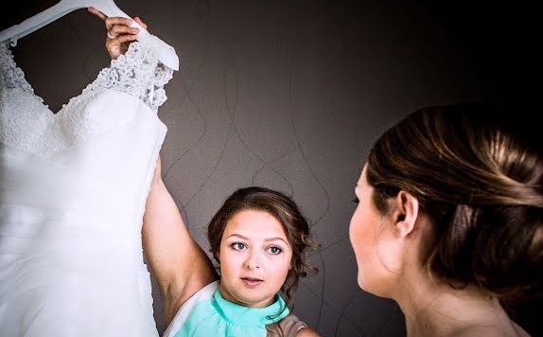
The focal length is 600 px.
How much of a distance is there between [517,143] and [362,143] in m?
0.87

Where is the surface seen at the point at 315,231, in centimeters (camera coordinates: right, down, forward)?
(12, 17, 162)

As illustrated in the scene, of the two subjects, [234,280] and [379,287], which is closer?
[379,287]

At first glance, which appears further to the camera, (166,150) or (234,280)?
(166,150)

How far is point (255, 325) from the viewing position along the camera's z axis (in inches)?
51.2

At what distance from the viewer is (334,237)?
1.63m

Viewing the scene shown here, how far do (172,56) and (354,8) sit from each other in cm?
60

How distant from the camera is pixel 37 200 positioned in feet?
3.85

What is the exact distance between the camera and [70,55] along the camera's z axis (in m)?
1.65

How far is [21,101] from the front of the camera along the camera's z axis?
1214 millimetres

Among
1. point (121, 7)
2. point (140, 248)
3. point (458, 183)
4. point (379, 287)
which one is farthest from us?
point (121, 7)

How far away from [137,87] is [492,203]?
0.75 m

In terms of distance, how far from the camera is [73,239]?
114 cm

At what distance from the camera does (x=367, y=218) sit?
35.3 inches

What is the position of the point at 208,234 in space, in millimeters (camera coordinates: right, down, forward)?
(-154, 161, 1447)

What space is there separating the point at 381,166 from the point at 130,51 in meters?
0.62

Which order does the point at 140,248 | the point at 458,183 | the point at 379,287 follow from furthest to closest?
1. the point at 140,248
2. the point at 379,287
3. the point at 458,183

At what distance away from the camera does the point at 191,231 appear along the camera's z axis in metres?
1.64

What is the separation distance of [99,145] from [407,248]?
643mm

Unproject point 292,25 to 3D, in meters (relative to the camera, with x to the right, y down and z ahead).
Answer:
(0.06, -0.39, 1.65)

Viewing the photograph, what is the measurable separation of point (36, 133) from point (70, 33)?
55 cm

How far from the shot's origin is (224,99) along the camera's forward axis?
164cm

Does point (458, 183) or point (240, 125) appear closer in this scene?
point (458, 183)
